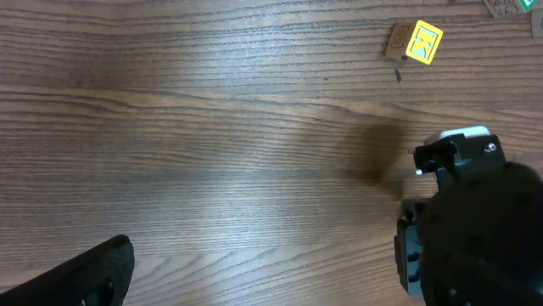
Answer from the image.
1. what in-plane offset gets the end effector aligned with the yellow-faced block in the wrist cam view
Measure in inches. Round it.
5 to the right / 2 up
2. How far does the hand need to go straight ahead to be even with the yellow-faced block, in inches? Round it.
7
